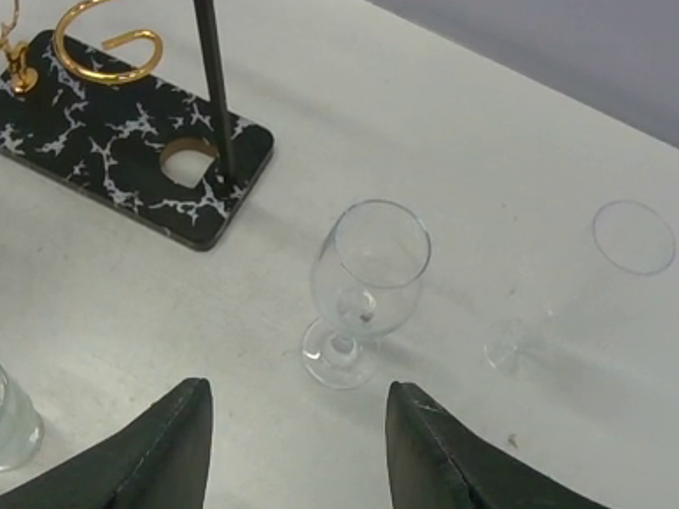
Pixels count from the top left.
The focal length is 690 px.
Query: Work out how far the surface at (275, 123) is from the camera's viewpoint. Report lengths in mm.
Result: Approximately 693 millimetres.
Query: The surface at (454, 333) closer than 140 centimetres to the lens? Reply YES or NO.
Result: YES.
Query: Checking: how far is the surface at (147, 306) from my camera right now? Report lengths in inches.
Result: Approximately 23.2 inches.
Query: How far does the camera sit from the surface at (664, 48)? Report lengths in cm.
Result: Approximately 69.4 centimetres.
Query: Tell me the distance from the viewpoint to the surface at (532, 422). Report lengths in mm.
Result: Approximately 588 millimetres.
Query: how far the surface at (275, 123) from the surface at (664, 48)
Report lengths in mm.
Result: Approximately 385 millimetres.
